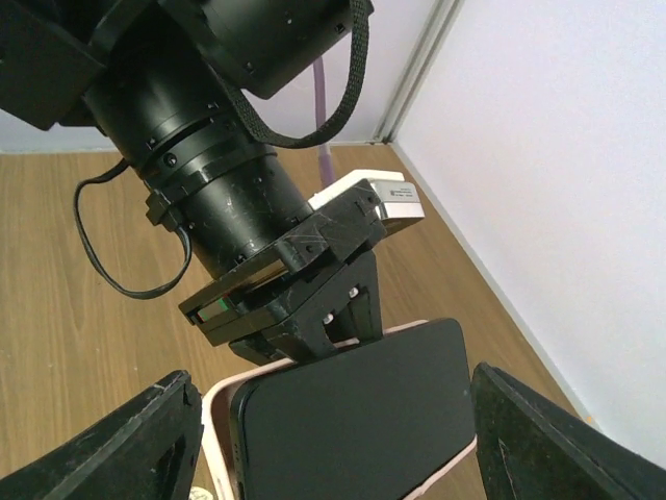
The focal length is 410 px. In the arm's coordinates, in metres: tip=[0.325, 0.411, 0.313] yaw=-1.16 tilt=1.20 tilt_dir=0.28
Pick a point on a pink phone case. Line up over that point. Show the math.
Pink phone case: at (215, 442)
Where the gripper would land: (280, 460)
Offset right in the picture ≈ -0.023 m
Offset up in the picture ≈ 0.005 m
Picture right, in the arm's axes = (cos(yaw), sin(yaw)) = (cos(-1.16), sin(-1.16)) = (0.399, -0.917)
Picture up, in the arm's axes = (-sin(yaw), cos(yaw)) = (0.917, 0.399)
Move = offset right × picture right + offset up × picture up = -0.023 × (0.399, -0.917) + 0.005 × (0.917, 0.399) = (-0.005, 0.023) m
Target = tip + move = (0.325, 0.411) + (-0.005, 0.023) = (0.320, 0.434) m
Distance to move = √((-0.005)² + 0.023²) = 0.024 m
Lined up already (within 0.02 m)? 0.024 ≥ 0.02, so no
